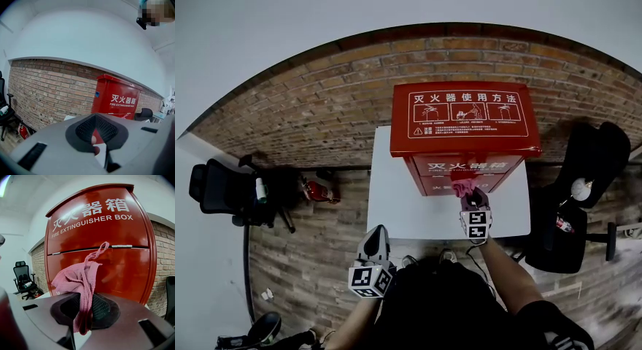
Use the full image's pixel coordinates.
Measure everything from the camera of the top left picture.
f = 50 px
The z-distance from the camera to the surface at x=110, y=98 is 27 centimetres.
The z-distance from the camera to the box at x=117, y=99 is 28 centimetres.
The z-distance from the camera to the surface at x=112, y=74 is 67 centimetres.
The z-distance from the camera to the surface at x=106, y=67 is 53 centimetres.
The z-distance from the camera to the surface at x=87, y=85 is 67 centimetres.
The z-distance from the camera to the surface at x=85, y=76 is 67 centimetres.
